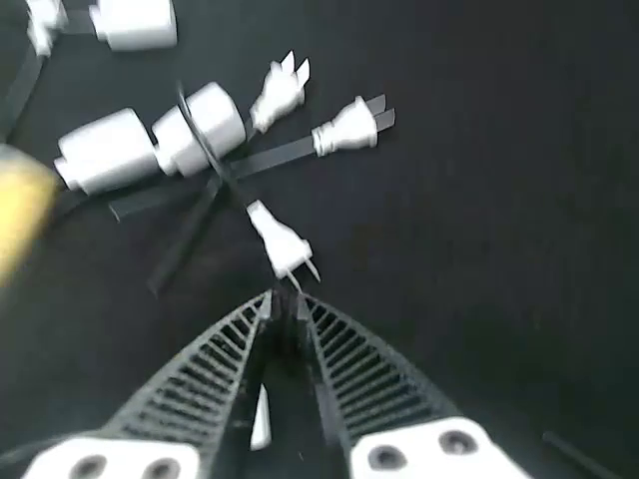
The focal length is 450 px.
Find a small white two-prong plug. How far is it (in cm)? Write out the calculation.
Pixel: (279, 239)
Endpoints: (265, 251), (299, 236)
Size in the image = √((299 - 265)² + (251 - 236)²) = 37 px
True size ≈ 2.1 cm
Distance = focal length · true size / size in the image = 450 · 2.1 / 37 = 25.5 cm
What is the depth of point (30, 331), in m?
0.250
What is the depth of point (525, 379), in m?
0.232
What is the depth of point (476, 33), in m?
0.315
